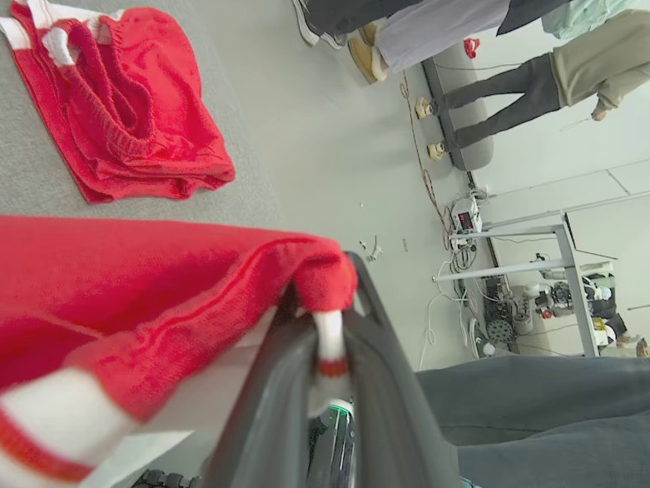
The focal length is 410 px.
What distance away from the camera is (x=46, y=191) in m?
0.277

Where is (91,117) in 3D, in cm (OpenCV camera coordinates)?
(-17.4, -9.5, 29.6)

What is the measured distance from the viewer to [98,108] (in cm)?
29.3

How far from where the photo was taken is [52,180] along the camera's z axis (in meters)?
0.284

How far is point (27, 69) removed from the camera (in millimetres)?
282

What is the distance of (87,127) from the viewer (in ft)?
0.980

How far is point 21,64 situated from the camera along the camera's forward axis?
10.99 inches

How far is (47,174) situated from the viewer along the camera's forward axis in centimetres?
28.1

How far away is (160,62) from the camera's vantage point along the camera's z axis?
1.144 ft

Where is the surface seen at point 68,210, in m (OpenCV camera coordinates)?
(-0.186, -0.024, 0.288)

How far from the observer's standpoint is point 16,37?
11.06 inches

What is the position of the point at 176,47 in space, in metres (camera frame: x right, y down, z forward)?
(-0.136, -0.180, 0.366)
